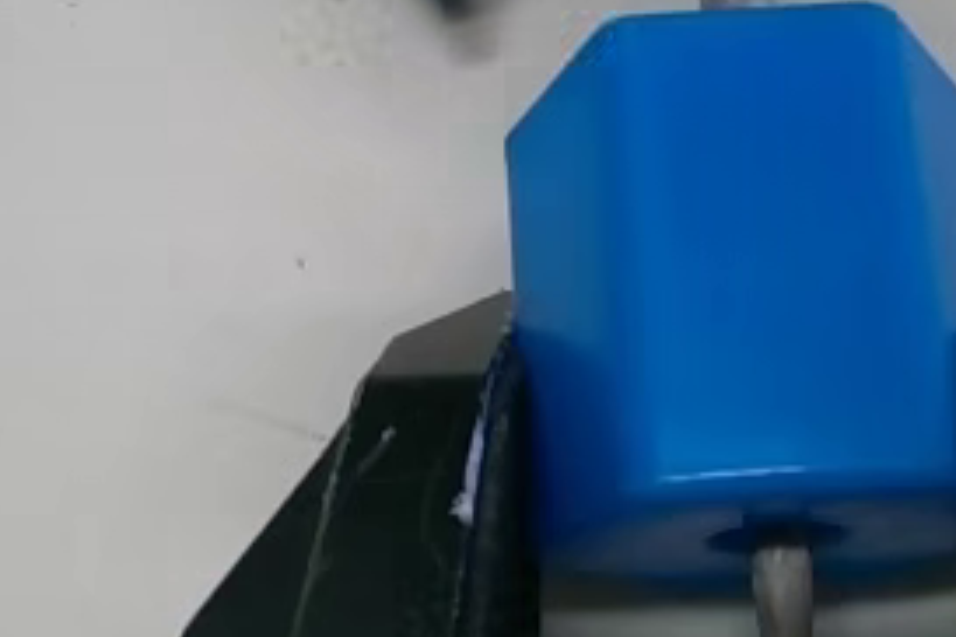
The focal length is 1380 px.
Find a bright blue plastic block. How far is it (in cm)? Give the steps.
Location: (761, 302)
Edge pixels: (744, 12), (771, 526)
Apparent size = √((771 - 744)² + (526 - 12)²) = 515 px
Actual size ≈ 3.1 cm
Depth = focal length × actual size / apparent size = 1380 × 3.1 / 515 = 8.3 cm
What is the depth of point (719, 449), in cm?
7.3
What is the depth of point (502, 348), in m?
0.084
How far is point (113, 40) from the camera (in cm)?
11.8
